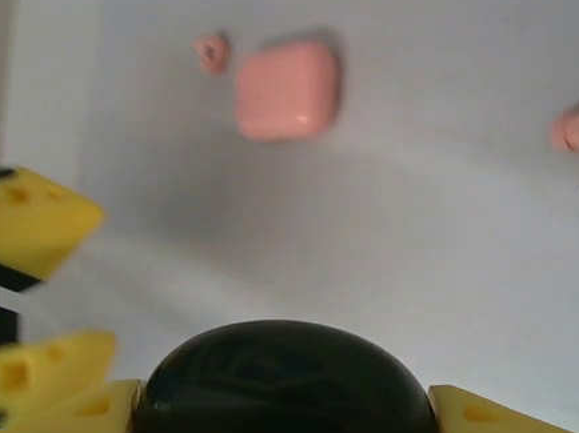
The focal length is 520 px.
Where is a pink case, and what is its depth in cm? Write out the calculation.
Pixel: (287, 84)
Opposite edges: (287, 44), (287, 139)
Span in the image = 139 - 44 = 95 px
Actual span: about 4.4 cm
Depth = focal length * actual span / span in the image = 520 * 4.4 / 95 = 24.1 cm
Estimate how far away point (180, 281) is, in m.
0.333
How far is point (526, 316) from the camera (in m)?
0.186
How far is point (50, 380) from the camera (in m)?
0.175
